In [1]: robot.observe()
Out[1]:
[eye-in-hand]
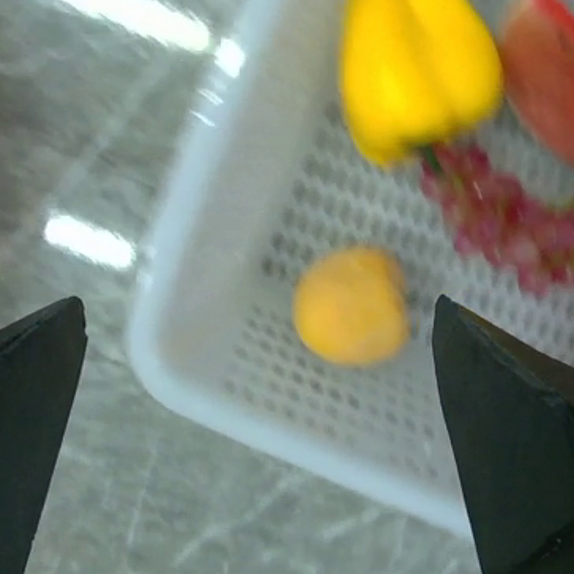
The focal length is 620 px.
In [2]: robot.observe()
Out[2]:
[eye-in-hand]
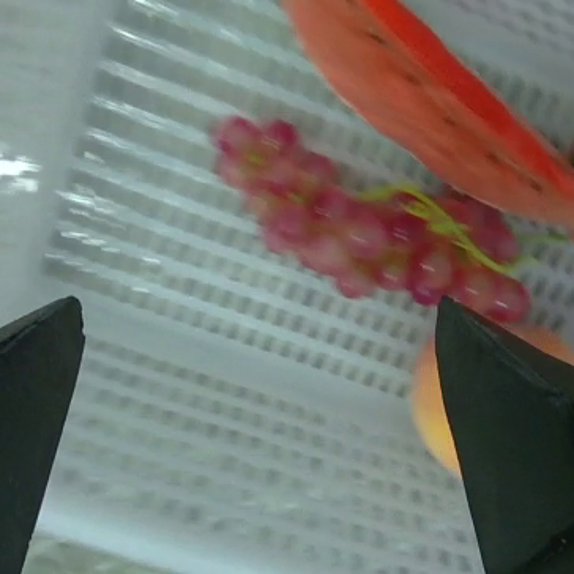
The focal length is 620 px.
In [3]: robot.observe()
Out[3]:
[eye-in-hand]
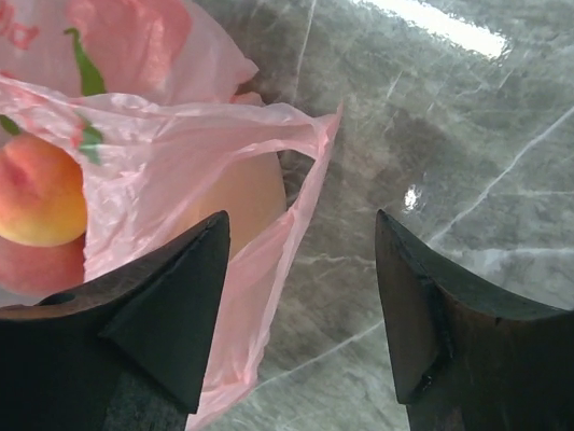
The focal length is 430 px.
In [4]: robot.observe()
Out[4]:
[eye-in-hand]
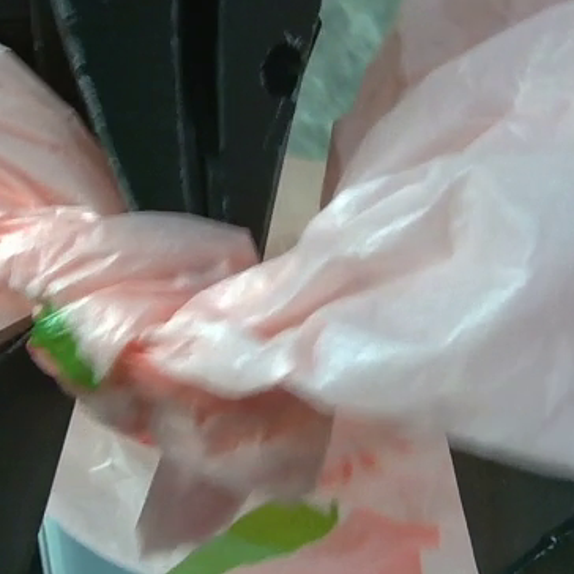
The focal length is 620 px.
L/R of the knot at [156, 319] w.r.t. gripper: left
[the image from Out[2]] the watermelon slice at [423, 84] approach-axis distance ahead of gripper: 0.101 m
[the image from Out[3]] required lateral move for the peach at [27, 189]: left
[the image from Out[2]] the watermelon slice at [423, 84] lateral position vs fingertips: 0.056 m to the right
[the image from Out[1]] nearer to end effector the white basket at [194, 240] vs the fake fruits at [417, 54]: the white basket
